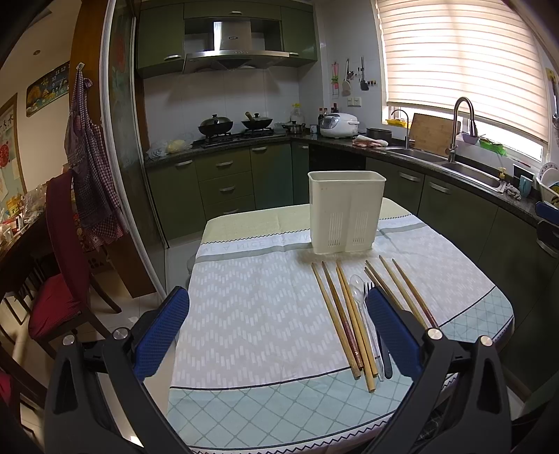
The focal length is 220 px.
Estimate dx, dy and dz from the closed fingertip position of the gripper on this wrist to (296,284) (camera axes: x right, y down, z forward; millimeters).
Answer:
(31, 60, 236)

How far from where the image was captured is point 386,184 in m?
1.071

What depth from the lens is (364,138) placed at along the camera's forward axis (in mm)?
1171

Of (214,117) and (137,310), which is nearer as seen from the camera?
(137,310)

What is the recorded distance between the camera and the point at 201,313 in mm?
316

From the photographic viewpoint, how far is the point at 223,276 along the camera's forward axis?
15.58 inches

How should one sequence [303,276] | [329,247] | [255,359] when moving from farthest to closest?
[329,247] → [303,276] → [255,359]

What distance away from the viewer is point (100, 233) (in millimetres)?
911

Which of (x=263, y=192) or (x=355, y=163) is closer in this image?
(x=355, y=163)

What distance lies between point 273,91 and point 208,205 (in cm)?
147.5

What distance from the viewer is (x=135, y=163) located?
1.215 metres

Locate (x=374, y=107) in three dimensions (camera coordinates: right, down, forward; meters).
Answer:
(0.825, -1.052, 1.494)

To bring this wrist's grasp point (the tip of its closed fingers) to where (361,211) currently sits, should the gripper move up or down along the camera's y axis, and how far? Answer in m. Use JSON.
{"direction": "up", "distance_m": 0.069}

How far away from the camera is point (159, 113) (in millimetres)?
1652

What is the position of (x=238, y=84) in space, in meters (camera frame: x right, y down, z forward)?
(-0.419, -1.531, 1.871)

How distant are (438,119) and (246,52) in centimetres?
162.6

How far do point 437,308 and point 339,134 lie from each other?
153.6 centimetres

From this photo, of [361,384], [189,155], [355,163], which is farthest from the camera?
[189,155]

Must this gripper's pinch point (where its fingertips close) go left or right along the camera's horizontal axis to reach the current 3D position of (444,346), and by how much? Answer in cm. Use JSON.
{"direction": "right", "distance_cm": 6.1}

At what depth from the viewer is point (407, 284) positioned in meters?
0.331

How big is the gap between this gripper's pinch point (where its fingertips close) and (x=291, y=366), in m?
0.173

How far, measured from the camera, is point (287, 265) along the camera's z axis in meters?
0.411

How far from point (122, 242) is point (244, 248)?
101.3 centimetres

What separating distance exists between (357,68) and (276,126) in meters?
1.103

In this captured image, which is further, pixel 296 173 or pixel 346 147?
pixel 296 173

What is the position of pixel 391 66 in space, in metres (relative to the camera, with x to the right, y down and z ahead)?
(0.925, -1.336, 1.188)

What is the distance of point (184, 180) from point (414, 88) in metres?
1.965
